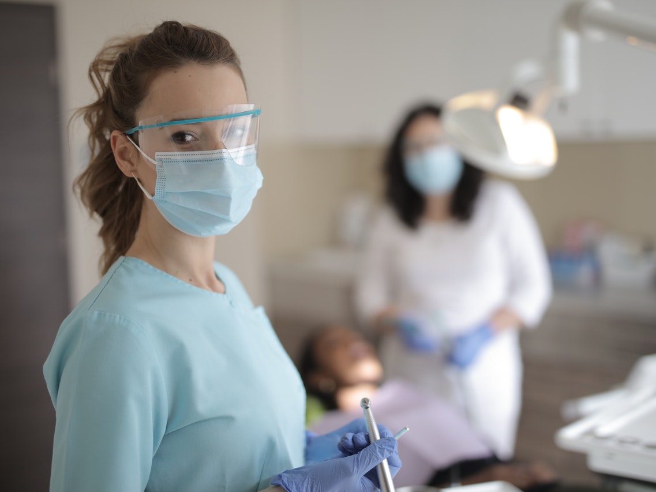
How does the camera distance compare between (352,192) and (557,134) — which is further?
(352,192)

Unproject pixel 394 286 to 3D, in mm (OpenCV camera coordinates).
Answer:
(266, 164, 2555)

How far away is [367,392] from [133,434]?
1.72 meters

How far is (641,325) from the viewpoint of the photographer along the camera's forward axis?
8.68ft

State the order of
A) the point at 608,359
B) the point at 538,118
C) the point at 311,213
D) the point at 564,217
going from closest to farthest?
the point at 538,118, the point at 608,359, the point at 564,217, the point at 311,213

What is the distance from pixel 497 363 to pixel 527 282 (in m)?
0.32

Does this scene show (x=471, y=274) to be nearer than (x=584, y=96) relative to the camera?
Yes

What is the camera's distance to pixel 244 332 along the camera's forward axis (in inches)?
39.4

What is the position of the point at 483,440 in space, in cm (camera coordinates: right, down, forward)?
(54, 67, 220)

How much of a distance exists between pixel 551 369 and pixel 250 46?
77.7 inches

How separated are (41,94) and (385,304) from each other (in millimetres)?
1682

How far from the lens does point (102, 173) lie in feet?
3.43

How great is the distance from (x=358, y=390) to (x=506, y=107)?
140cm

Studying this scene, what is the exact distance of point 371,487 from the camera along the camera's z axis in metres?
0.94

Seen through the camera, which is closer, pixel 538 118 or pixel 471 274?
pixel 538 118

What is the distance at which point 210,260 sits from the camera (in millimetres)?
1041

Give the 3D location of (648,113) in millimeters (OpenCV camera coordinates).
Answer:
(1385, -570, 2753)

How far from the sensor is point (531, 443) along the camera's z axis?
3.01 m

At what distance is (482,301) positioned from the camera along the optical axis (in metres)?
2.31

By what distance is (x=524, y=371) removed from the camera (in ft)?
9.88

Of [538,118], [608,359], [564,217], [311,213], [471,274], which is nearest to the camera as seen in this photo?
[538,118]

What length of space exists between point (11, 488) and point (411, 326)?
65.9 inches

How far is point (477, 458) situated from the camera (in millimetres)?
2045
